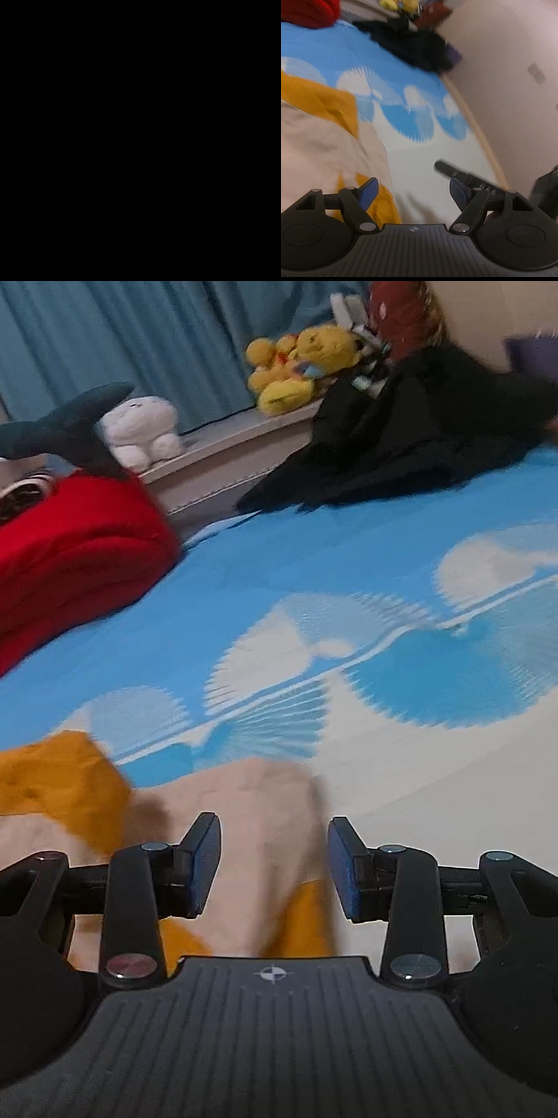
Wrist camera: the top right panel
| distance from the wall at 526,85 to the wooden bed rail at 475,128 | 62.4 centimetres |
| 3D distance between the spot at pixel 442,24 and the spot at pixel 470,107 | 85.8 centimetres |
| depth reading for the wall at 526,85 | 98.9 centimetres |
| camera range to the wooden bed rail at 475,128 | 92.2 centimetres |
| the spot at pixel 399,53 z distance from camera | 79.6 centimetres |
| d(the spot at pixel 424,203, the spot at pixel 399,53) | 78.0 centimetres |
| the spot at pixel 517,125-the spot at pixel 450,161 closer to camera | The spot at pixel 450,161 |
